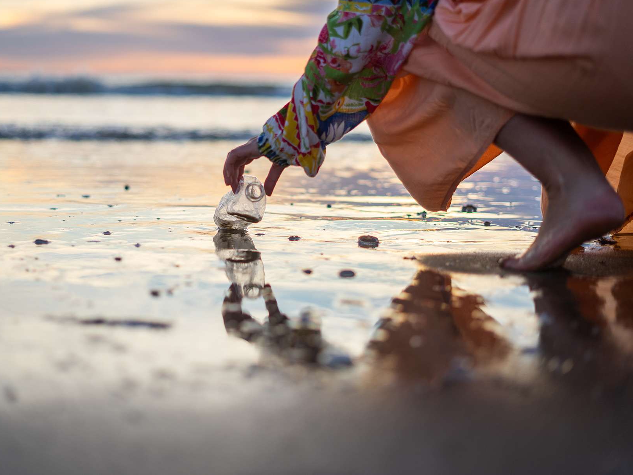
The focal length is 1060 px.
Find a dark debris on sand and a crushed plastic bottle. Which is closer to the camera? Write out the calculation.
Dark debris on sand: pixel (110, 322), depth ≈ 133.1 cm
Crushed plastic bottle: pixel (241, 205), depth ≈ 204.4 cm
Depths: 133.1 < 204.4
Closer to the camera: dark debris on sand
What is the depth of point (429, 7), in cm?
159.3
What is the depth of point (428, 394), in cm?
115.0
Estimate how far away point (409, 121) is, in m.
1.672
